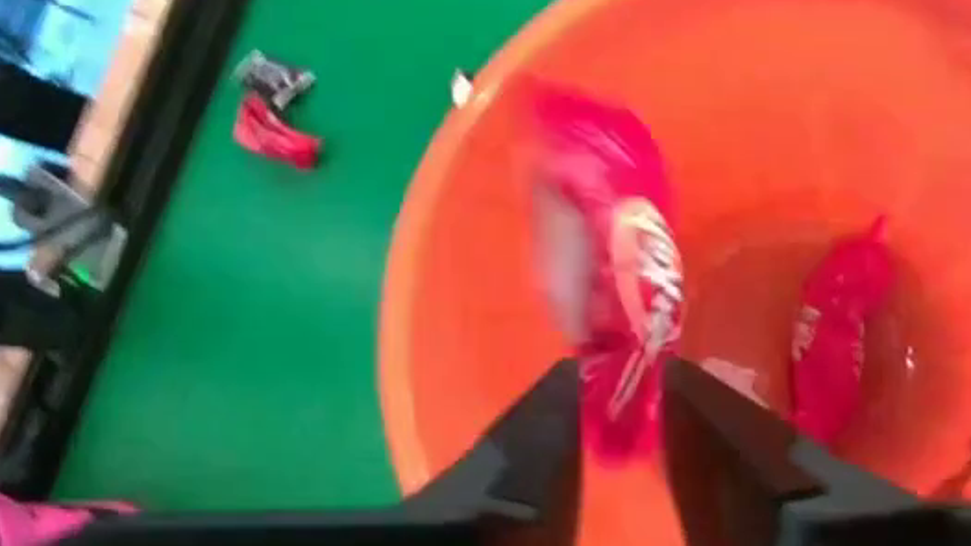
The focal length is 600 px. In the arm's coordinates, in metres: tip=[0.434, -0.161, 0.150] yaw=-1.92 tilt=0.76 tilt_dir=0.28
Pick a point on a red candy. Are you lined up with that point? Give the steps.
Red candy: pixel (611, 289)
Where the gripper would land, going straight down: (643, 384)
Error right in the picture ≈ -0.003 m
Error up in the picture ≈ 0.018 m
Picture right, in the arm's axes = (cos(yaw), sin(yaw)) = (cos(-1.92), sin(-1.92)) = (-0.342, -0.940)
Picture up, in the arm's axes = (-sin(yaw), cos(yaw)) = (0.940, -0.342)
Move = error right × picture right + error up × picture up = -0.003 × (-0.342, -0.940) + 0.018 × (0.940, -0.342) = (0.018, -0.003) m
Target = tip + move = (0.434, -0.161) + (0.018, -0.003) = (0.452, -0.164) m
Length of the move = √(0.018² + (-0.003)²) = 0.018 m
Lined up (within 0.02 m)? 0.018 < 0.02, so yes
